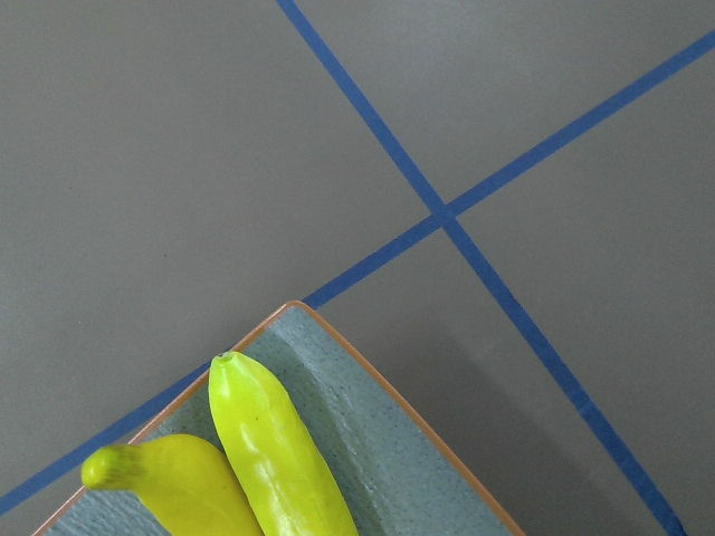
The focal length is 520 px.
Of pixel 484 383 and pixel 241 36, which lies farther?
pixel 241 36

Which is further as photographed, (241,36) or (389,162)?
(241,36)

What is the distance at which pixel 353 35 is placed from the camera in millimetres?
369

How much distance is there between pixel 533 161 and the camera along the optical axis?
0.33m

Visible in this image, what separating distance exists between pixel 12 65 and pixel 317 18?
0.801 feet

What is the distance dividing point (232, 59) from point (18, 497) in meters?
0.33

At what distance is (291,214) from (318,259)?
3.7cm

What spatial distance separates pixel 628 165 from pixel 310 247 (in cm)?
20.6

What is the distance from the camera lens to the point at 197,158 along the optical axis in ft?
1.19

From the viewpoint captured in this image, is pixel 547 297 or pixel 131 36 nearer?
pixel 547 297

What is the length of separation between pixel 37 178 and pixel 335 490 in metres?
0.31

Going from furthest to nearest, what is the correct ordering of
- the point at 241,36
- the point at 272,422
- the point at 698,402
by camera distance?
the point at 241,36 > the point at 698,402 > the point at 272,422

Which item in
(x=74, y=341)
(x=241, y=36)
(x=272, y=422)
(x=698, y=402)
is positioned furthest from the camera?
(x=241, y=36)

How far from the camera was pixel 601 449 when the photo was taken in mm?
289

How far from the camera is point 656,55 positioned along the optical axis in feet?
1.10

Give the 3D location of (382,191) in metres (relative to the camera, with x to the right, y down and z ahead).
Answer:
(0.017, -0.052, 0.340)

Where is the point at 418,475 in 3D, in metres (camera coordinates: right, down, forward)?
(0.029, 0.097, 0.245)

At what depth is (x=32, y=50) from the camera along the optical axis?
0.40 meters

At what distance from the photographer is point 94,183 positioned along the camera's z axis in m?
0.37

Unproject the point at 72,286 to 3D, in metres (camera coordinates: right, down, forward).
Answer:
(-0.195, 0.011, 0.355)

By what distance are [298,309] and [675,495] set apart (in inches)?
8.92

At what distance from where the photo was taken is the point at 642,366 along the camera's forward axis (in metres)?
0.30

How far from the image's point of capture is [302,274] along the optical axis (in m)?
0.34
